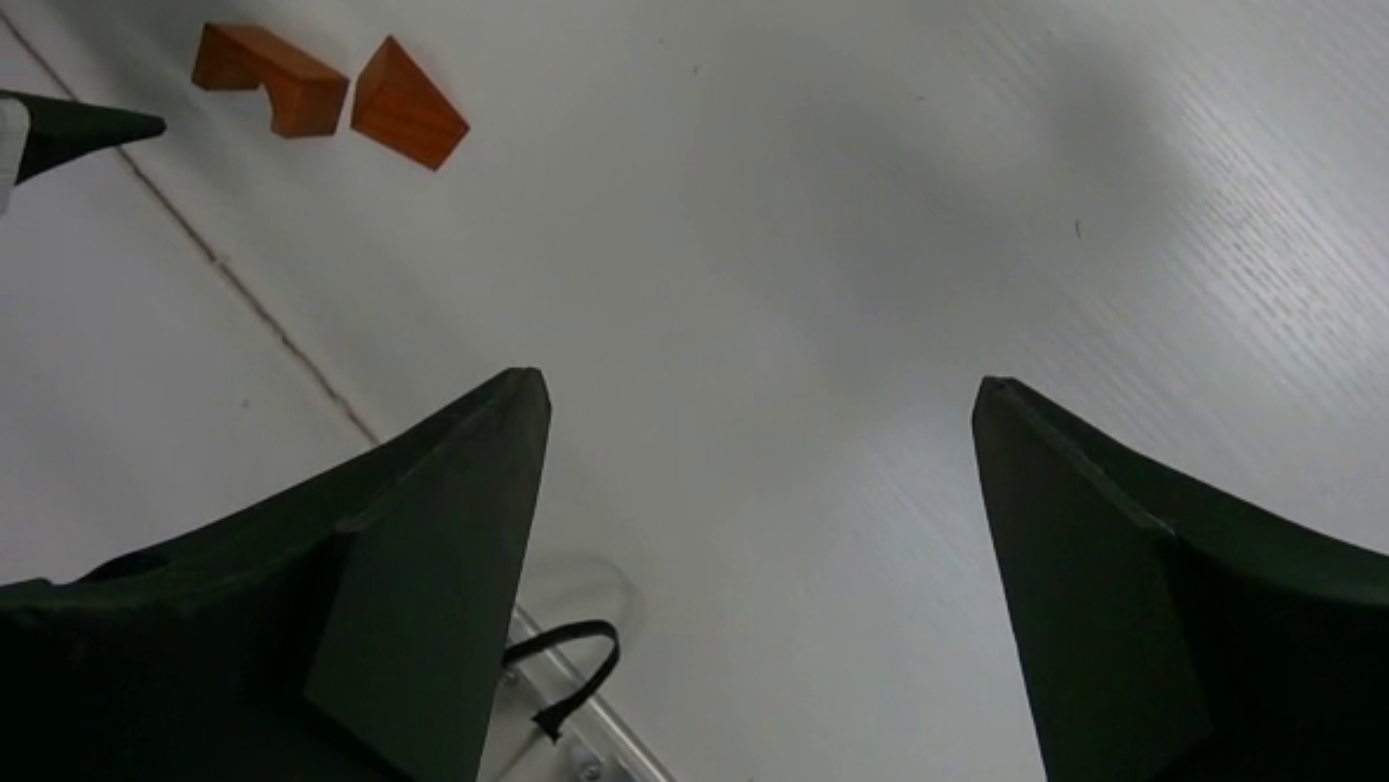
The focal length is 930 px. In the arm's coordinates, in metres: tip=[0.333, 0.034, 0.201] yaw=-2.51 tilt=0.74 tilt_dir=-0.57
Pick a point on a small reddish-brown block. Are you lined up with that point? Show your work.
Small reddish-brown block: pixel (401, 109)
Where the gripper would land, going straight down: (935, 232)
Gap right in the image: about -0.225 m
Gap up in the image: about 0.046 m
Image right, in the arm's axes = (cos(yaw), sin(yaw)) = (cos(-2.51), sin(-2.51)) = (-0.807, -0.590)
Image up, in the arm's axes = (-sin(yaw), cos(yaw)) = (0.590, -0.807)
Move = gap right * image right + gap up * image up = -0.225 * (-0.807, -0.590) + 0.046 * (0.590, -0.807) = (0.209, 0.096) m
New position = tip + move = (0.333, 0.034) + (0.209, 0.096) = (0.542, 0.130) m
Length of the move = sqrt(0.209^2 + 0.096^2) = 0.230 m
Lined up (within 0.02 m)? 0.230 >= 0.02, so no
